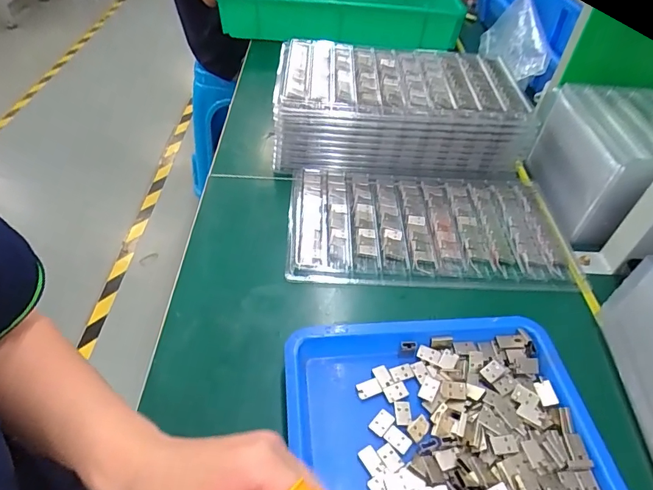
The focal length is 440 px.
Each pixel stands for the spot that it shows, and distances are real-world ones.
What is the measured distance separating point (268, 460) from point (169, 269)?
136.7 cm

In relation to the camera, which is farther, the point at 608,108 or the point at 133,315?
the point at 133,315

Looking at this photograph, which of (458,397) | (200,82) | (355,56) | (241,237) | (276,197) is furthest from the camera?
(200,82)

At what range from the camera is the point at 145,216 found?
1.623 meters

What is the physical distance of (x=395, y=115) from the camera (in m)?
0.475

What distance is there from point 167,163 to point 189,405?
5.365 feet

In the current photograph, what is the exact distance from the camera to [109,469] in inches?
8.95

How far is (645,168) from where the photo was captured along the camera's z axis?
40.3 cm

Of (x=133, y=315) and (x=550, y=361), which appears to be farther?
(x=133, y=315)

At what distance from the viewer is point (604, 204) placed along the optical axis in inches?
17.10

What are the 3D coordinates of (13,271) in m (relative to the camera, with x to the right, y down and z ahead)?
(-0.215, 0.018, 0.301)

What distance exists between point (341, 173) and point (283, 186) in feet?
0.233

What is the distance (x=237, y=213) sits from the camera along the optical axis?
48.4 centimetres

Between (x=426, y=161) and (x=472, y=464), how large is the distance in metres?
0.340

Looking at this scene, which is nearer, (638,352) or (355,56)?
(638,352)

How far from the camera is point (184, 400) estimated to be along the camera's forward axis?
33.9cm

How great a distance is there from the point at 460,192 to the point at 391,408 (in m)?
0.279

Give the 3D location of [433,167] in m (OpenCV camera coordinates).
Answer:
(0.130, -0.094, 0.532)

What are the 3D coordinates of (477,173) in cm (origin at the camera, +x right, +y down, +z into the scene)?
(18.4, -8.6, 53.3)

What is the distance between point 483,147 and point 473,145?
0.013 metres

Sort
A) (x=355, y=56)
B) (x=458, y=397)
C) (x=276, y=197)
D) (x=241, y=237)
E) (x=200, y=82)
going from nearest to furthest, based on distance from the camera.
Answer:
1. (x=458, y=397)
2. (x=241, y=237)
3. (x=276, y=197)
4. (x=355, y=56)
5. (x=200, y=82)

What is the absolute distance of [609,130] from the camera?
53.9 centimetres

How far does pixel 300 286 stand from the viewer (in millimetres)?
415
